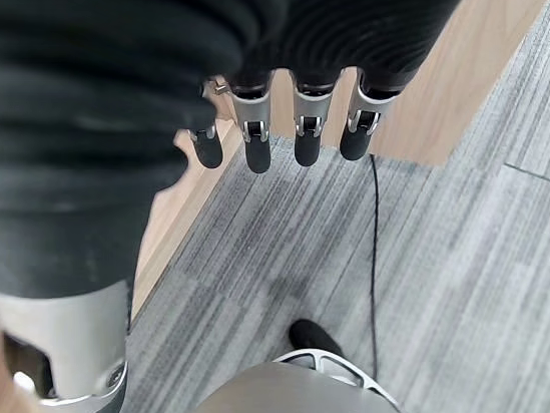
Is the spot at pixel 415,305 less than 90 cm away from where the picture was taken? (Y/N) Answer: Y
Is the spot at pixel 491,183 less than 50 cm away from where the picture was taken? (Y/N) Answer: N
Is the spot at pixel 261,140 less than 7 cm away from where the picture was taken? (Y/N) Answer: N
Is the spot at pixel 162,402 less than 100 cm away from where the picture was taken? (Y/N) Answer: Y
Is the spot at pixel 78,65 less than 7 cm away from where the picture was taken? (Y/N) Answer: Y
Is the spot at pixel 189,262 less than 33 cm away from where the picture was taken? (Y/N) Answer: N
